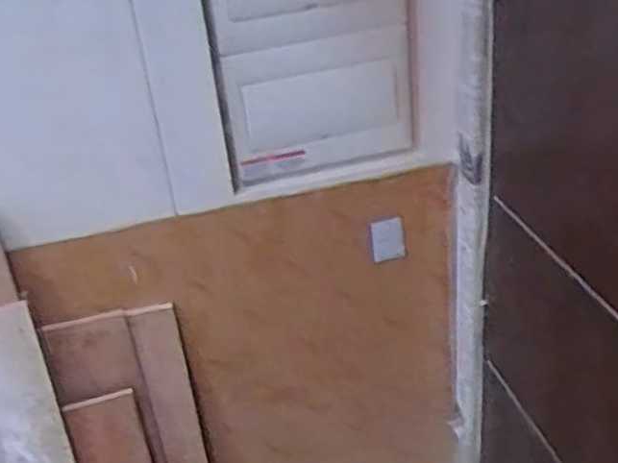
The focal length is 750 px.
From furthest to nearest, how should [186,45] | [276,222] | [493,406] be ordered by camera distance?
[493,406], [276,222], [186,45]

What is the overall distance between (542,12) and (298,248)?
0.624 metres

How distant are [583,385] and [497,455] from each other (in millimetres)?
446

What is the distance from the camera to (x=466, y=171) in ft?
4.801

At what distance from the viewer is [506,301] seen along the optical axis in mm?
1507

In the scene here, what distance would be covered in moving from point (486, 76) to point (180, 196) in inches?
25.25

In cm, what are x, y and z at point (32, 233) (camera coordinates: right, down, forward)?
(-55.2, 0.5, 147.0)

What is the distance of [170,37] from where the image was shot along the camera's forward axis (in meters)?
1.319

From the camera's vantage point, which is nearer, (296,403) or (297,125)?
(297,125)

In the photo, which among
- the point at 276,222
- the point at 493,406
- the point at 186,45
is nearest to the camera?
the point at 186,45

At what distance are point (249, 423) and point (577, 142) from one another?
97.9 cm

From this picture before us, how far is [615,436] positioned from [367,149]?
0.693 meters

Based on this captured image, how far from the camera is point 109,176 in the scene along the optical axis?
4.696 feet

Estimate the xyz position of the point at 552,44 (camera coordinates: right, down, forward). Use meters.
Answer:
(0.380, -0.292, 1.178)

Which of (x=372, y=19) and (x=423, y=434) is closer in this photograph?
(x=372, y=19)

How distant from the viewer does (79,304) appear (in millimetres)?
1462

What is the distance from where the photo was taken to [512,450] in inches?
67.93

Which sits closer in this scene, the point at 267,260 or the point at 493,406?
the point at 267,260

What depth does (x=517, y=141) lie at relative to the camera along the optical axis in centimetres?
132.4

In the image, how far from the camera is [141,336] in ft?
4.923

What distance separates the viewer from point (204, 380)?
165.8 cm

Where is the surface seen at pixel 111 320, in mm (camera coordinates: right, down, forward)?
(-396, 178, 1482)

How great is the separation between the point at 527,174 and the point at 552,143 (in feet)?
0.331
